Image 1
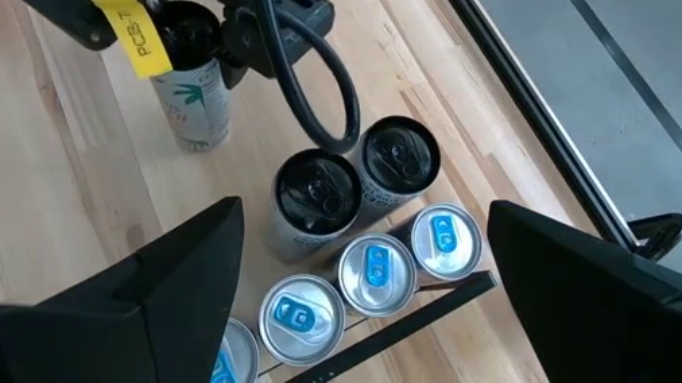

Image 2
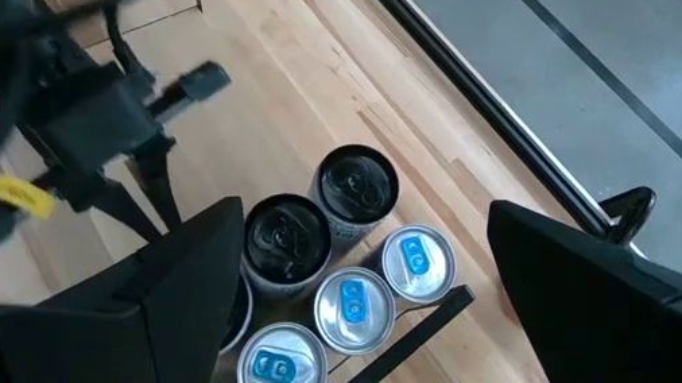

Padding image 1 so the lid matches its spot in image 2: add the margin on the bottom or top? top
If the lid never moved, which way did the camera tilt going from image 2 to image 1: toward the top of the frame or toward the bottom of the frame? toward the bottom of the frame
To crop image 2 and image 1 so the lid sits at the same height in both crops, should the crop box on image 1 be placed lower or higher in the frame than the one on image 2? higher
